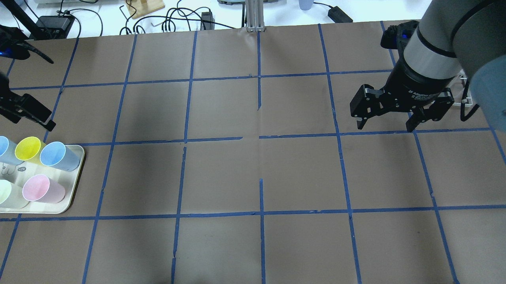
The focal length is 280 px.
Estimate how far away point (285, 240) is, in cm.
75.0
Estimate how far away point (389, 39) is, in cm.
43.3
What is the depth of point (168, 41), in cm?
108.3
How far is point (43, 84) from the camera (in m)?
1.030
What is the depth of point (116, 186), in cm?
83.9
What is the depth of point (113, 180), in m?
0.851
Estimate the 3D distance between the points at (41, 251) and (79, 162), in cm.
26.6
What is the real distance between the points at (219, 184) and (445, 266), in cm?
63.7
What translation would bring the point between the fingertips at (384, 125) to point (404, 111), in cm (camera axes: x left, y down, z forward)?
-0.5, -2.0, -6.4
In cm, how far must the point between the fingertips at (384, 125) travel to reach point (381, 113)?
7.3
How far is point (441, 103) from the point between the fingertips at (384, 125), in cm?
10.5
